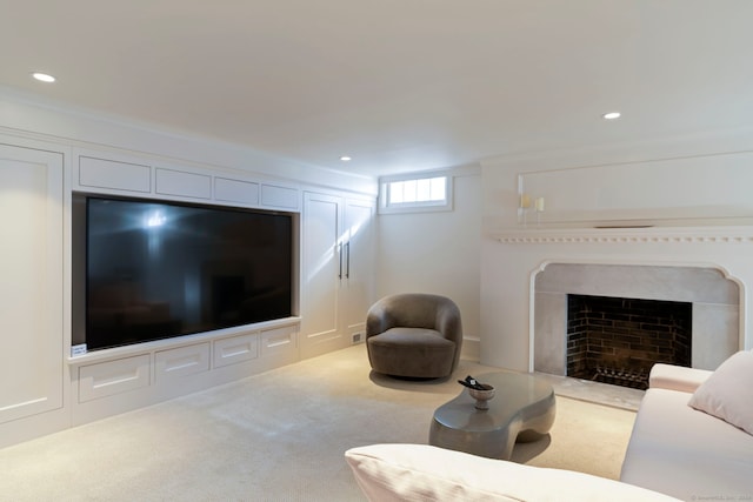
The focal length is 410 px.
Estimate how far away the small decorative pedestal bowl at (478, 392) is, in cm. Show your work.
Endpoints: (466, 376), (488, 408)
Actual size ≈ 24.4 cm
Apparent size = √((488 − 466)² + (408 − 376)²) = 39 px
Depth = focal length × actual size / apparent size = 410 × 24.4 / 39 = 256.5 cm
